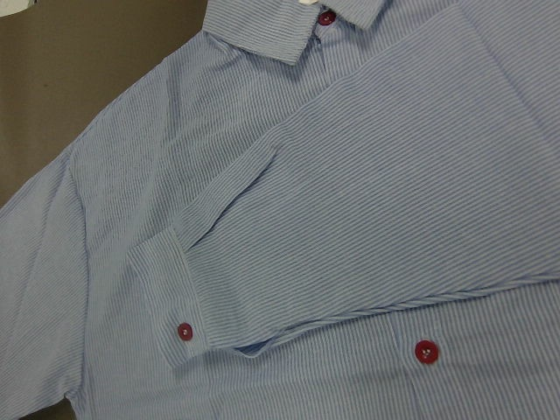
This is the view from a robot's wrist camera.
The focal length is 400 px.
**How distant is point (376, 180) from point (258, 87), in inches? Answer in JSON.**
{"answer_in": 4.9}

**Say the depth of point (376, 180). [inches] Answer in JSON.**
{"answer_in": 10.3}

**what is distance of point (145, 150) to the camera
[inches] Answer in JSON.**
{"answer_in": 13.9}

**Work out which of point (23, 383) and point (11, 46) is closer to the camera. Answer in JSON.**
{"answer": "point (23, 383)"}

**how far away is point (258, 87) from the camera in this shot
[inches] Answer in JSON.**
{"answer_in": 12.5}

**How far does point (23, 383) sit from point (145, 150), in inches? Answer in JSON.**
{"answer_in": 9.0}

